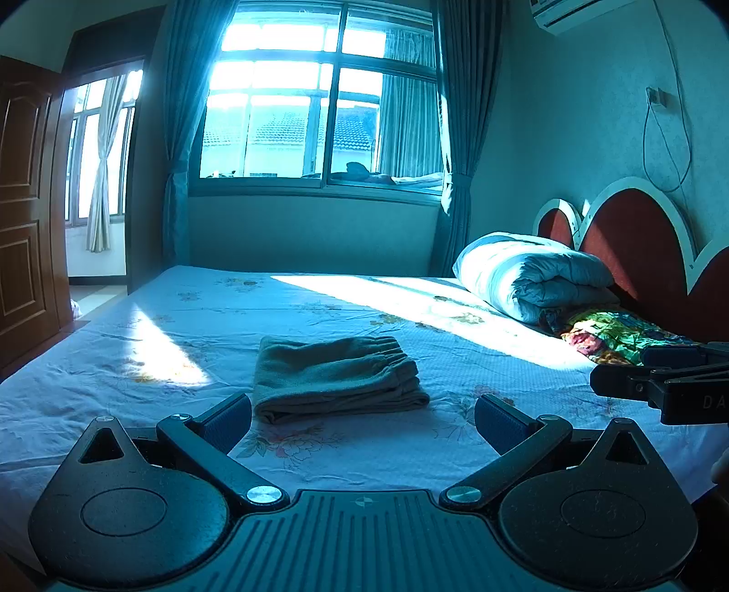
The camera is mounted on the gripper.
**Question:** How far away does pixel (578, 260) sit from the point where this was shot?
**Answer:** 1.06 m.

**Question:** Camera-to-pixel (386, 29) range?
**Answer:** 2.61 m.

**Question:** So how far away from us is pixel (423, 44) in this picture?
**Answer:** 2.70 m.

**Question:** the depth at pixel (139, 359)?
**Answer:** 0.63 m.

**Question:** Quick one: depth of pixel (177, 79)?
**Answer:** 1.37 m.

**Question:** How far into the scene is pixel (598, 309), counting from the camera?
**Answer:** 0.97 m.

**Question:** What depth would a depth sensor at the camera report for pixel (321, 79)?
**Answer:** 1.82 m.

